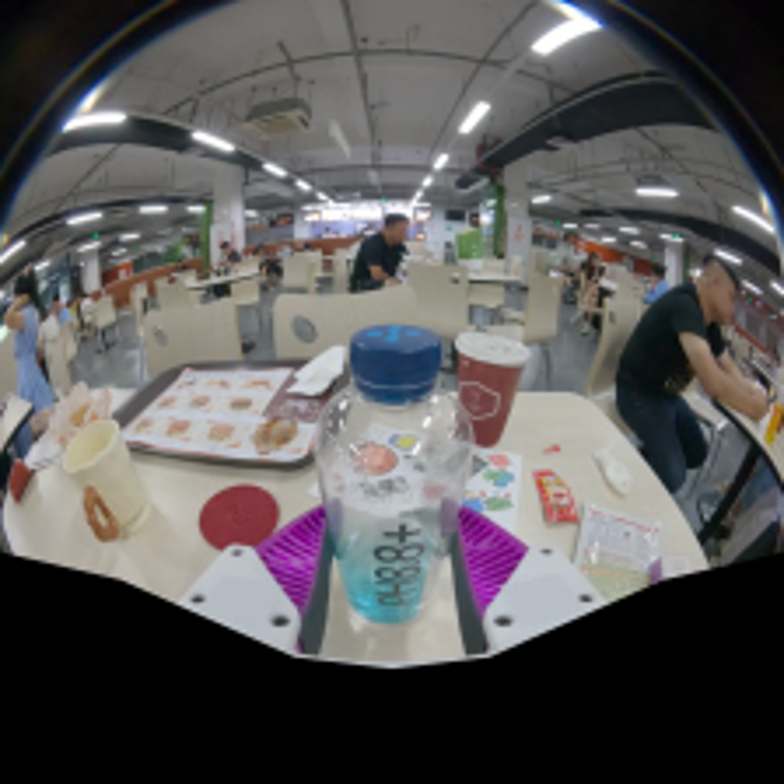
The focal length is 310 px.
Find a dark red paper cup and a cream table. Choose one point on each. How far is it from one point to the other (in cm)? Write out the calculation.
Dark red paper cup: at (491, 379), depth ≈ 32.6 cm
Cream table: at (211, 474), depth ≈ 31.1 cm
Offset in the image plane ≈ 34.6 cm
Depth offset = 32.6 - 31.1 = 1.5 cm
Total distance = sqrt(offset in the image plane^2 + depth offset^2) = sqrt(34.6^2 + 1.5^2) = 34.6 cm
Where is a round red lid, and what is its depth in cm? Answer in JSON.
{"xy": [239, 516], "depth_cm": 26.1}
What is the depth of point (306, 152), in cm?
455.7
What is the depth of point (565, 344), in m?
3.20
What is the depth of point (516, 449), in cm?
37.1
